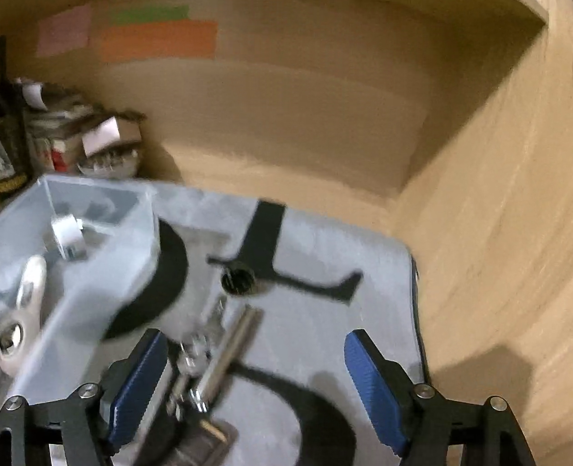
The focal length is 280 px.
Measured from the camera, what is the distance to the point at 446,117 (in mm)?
295

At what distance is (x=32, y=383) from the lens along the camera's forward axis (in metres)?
0.090

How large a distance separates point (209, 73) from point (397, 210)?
34.9 centimetres

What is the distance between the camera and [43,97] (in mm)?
266

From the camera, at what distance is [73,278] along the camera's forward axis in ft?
0.739

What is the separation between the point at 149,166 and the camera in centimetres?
43.9

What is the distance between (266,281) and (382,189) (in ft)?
0.840

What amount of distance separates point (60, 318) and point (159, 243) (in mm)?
175

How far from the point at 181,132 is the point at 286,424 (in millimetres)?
419

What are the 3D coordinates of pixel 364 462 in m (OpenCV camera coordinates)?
(0.064, 0.166, 0.151)

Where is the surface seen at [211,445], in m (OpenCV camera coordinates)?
(-0.045, 0.136, 0.137)

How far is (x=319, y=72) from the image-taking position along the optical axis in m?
0.345

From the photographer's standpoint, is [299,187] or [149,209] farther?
[299,187]

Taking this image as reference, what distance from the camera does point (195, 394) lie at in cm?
16.7

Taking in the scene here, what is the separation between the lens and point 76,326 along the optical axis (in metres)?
0.187

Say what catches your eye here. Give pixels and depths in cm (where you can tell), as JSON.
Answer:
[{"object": "bin", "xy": [97, 288]}, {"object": "metal rod", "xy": [229, 352], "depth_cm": 20.4}]

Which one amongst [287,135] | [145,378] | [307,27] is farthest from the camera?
[287,135]

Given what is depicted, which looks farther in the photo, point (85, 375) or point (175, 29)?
point (175, 29)
